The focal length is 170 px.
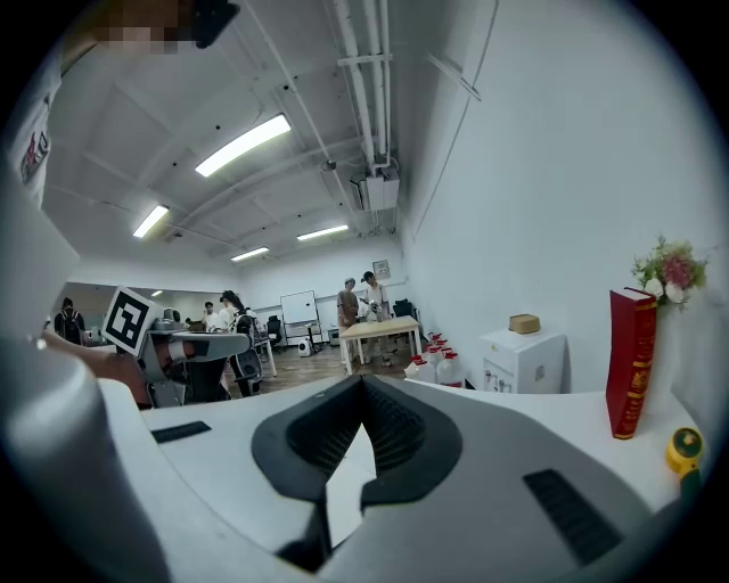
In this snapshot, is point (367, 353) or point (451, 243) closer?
point (451, 243)

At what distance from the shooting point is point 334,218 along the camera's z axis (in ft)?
14.106

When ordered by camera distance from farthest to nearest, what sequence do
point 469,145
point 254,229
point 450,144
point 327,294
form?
point 327,294 > point 254,229 > point 450,144 > point 469,145

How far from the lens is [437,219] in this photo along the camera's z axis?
178.2cm

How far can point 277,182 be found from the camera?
98.91 inches

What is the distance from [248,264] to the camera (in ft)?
18.130

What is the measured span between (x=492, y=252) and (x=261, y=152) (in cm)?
319.9

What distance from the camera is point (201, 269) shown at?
4053 mm

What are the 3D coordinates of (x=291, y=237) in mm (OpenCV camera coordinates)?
(-2150, -1566, 4906)

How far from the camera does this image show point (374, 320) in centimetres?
300.0

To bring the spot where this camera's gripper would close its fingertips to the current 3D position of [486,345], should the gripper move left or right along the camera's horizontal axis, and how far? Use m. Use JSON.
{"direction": "right", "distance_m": 0.606}

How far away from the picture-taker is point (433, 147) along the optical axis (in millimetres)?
1345

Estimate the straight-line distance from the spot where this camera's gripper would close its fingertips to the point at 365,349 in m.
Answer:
3.363

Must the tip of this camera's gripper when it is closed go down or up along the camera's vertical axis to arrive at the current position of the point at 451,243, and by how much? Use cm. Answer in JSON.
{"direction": "up", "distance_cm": 51.3}

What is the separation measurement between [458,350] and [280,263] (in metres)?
5.448

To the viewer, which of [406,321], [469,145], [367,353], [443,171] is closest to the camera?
[469,145]

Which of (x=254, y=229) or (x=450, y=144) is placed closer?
(x=450, y=144)

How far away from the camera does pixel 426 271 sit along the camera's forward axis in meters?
2.721

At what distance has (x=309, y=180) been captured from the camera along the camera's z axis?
2820 millimetres

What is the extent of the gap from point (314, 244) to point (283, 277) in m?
1.502

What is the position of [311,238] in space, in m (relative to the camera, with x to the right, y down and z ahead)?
(-1.515, -1.517, 4.964)

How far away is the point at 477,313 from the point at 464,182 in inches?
41.45

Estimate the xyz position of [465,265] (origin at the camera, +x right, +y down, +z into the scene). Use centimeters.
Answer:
(91.5, -20.5, 139.0)

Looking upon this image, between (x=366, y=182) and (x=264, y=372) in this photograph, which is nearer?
(x=366, y=182)

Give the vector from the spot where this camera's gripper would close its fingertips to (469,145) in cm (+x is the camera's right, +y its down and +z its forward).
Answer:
(71.5, -99.9, 71.9)

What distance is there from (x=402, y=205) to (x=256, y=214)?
129.51 inches

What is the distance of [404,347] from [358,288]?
2.234 meters
